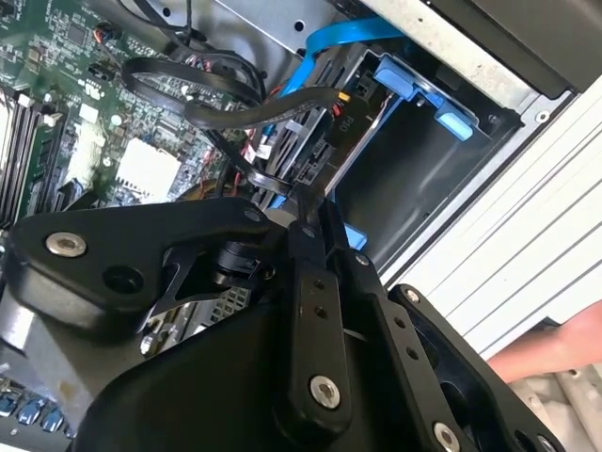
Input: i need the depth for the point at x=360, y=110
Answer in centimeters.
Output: 15.2 centimeters
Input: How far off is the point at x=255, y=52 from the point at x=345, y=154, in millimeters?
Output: 159 millimeters
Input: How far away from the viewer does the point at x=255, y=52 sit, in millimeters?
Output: 284 millimeters
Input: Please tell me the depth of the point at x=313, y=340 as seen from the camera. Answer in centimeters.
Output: 7.8 centimeters
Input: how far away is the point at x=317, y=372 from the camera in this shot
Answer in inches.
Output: 2.8 inches
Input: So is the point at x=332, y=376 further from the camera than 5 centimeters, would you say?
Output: yep
